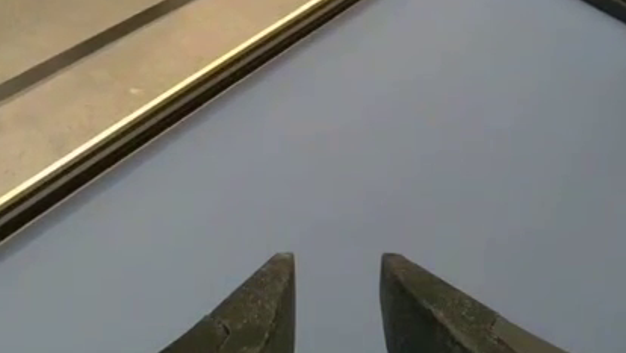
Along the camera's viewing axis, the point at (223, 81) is 53.6 centimeters out.
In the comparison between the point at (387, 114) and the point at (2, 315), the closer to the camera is the point at (2, 315).
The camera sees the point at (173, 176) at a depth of 47.6 centimeters.
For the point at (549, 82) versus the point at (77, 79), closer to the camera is the point at (549, 82).
